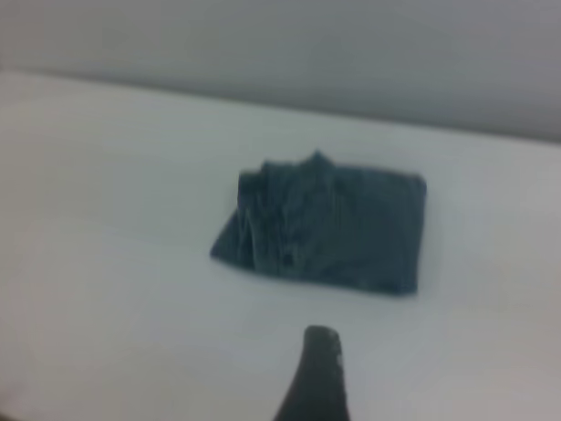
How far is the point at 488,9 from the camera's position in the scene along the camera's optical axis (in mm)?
737

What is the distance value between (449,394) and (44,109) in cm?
78.4

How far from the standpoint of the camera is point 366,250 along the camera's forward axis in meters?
0.65

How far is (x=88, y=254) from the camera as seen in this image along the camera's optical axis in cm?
76.2

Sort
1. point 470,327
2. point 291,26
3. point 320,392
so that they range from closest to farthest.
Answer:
point 320,392
point 470,327
point 291,26

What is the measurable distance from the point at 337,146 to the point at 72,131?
0.44 metres

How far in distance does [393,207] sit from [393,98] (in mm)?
300

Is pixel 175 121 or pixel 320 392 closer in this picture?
pixel 320 392

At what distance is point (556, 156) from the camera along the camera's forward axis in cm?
71.1

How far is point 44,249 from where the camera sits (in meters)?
0.78

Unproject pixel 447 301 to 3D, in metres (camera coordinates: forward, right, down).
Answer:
(0.624, 0.186, 0.102)

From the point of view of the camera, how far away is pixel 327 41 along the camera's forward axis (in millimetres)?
852

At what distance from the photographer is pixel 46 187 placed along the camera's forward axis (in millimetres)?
847

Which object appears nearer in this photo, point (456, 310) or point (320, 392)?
point (320, 392)

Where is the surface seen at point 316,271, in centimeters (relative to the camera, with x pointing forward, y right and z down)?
(65.7, 4.2, 7.3)

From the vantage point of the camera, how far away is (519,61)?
78.4cm

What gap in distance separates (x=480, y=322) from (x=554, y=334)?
0.235 ft

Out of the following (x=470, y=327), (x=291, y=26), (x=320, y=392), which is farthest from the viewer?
(x=291, y=26)

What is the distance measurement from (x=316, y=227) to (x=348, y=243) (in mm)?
45

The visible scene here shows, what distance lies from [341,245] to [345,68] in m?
0.35

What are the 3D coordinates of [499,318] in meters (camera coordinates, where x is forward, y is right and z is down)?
(0.602, 0.234, 0.116)

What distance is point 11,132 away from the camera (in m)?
0.94
